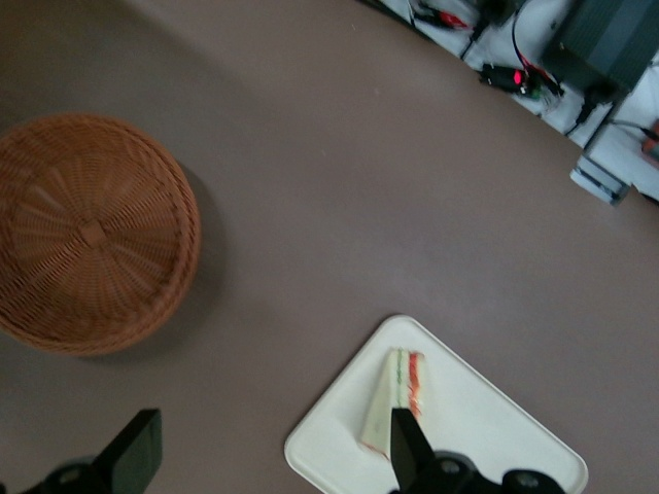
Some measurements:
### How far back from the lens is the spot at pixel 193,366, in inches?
21.1

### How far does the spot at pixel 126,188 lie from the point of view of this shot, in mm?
513

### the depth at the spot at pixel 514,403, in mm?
555

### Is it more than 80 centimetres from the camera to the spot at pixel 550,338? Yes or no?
no

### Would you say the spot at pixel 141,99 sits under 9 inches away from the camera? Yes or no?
no

